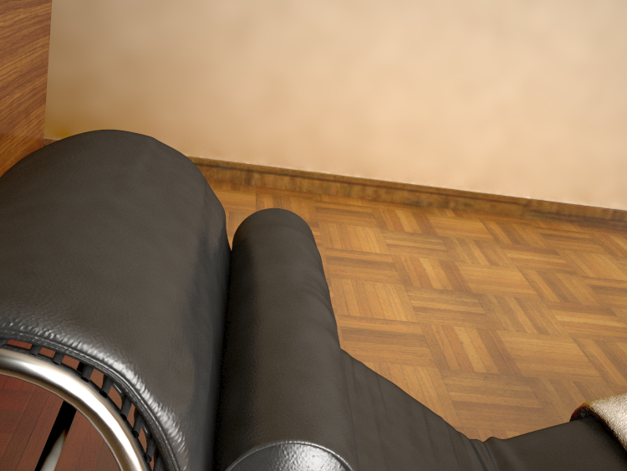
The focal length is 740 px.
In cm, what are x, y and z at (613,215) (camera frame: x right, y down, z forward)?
(146, -10, 359)

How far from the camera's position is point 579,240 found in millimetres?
3371

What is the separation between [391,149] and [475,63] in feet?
1.77

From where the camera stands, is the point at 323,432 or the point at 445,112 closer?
the point at 323,432

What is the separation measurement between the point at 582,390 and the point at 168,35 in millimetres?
2112

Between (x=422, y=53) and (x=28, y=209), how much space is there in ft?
8.80

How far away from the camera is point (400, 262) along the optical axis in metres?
2.83

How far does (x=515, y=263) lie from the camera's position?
2.99 meters

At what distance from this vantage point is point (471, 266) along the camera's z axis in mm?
2895

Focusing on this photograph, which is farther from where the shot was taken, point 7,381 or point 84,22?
point 84,22

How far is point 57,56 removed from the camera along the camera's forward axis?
122 inches

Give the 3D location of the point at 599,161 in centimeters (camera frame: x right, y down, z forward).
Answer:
(136, -35, 348)

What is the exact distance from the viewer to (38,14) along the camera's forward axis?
7.05ft

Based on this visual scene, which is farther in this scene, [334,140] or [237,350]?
[334,140]

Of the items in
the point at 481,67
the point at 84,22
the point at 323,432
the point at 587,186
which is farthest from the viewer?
the point at 587,186

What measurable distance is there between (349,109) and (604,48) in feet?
3.92

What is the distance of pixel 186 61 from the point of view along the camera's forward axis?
315cm

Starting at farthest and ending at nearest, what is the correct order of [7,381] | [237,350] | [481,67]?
[481,67] > [7,381] > [237,350]

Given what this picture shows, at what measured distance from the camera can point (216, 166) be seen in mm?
3338

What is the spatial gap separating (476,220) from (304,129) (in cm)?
90

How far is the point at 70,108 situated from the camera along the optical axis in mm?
3190

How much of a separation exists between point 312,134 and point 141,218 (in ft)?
8.35

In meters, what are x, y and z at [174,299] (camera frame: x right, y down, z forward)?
(-0.13, 0.06, 0.73)
